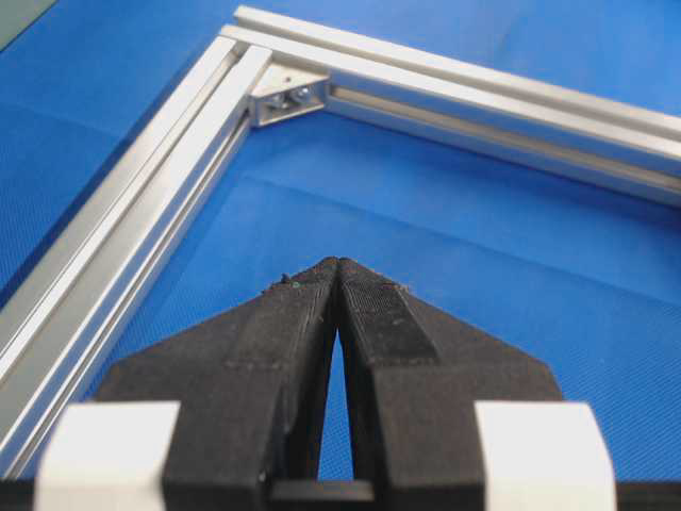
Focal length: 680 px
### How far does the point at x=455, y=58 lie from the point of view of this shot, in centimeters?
38.0

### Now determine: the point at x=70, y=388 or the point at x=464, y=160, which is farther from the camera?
point at x=464, y=160

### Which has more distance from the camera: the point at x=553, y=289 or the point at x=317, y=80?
point at x=317, y=80

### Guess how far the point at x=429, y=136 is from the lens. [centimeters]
33.1

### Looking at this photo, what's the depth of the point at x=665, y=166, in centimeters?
30.8

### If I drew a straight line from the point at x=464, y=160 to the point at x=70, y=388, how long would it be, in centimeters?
20.3

